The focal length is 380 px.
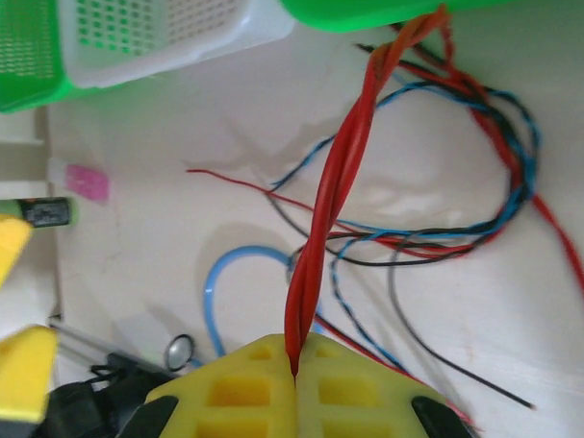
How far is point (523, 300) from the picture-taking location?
263 millimetres

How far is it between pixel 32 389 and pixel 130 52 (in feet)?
1.232

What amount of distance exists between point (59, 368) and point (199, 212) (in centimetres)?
51.4

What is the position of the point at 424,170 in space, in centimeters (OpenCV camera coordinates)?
(10.3, -3.8, 29.4)

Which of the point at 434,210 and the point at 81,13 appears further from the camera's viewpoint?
the point at 81,13

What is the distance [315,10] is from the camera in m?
0.228

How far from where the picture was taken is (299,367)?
7.4 centimetres

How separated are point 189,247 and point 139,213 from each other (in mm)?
105

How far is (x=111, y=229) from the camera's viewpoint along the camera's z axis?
1.831 feet

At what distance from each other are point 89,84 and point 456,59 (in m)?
0.331

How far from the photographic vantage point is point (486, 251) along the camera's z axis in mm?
274

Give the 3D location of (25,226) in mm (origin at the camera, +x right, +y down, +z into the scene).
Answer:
(-162, 4, 226)

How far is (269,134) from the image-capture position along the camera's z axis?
376 millimetres

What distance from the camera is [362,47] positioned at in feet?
1.026

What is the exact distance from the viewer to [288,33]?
0.341 m

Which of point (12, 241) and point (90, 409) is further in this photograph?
point (90, 409)

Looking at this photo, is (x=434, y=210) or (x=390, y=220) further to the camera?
(x=390, y=220)
